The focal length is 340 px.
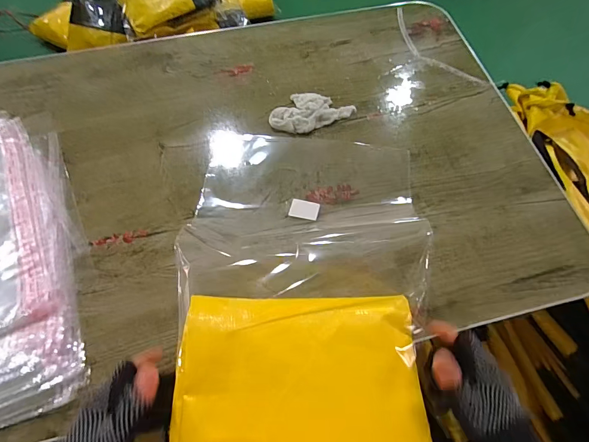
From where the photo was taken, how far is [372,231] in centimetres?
44.5

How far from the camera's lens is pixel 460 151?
521 millimetres

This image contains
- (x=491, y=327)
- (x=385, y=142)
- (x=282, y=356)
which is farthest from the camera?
(x=491, y=327)

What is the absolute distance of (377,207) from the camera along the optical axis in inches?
18.68

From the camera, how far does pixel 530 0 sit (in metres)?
1.458

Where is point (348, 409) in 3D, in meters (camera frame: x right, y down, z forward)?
(0.049, 0.172, 0.308)

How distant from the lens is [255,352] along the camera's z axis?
1.052 feet

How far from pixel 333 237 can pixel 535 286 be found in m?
0.267

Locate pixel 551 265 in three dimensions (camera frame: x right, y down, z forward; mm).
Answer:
(343, 59, 449)

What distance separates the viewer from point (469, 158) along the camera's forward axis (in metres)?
0.516

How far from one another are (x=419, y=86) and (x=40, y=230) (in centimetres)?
61.3

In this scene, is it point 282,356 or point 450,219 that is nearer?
point 282,356

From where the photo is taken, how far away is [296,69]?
1.941 ft

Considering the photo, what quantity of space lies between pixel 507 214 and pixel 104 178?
0.582 metres

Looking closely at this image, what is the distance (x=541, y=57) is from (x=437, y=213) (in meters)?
1.466

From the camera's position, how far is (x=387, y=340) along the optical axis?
343mm

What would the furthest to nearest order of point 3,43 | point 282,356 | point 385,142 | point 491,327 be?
1. point 3,43
2. point 491,327
3. point 385,142
4. point 282,356

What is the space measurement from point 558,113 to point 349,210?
1.604 feet

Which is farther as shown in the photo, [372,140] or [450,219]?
[372,140]

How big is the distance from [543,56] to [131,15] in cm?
161.2

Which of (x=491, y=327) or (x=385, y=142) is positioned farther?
(x=491, y=327)

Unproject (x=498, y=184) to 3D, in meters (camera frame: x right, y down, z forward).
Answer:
(0.299, -0.054, 0.494)

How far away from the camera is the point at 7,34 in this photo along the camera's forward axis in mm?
1353
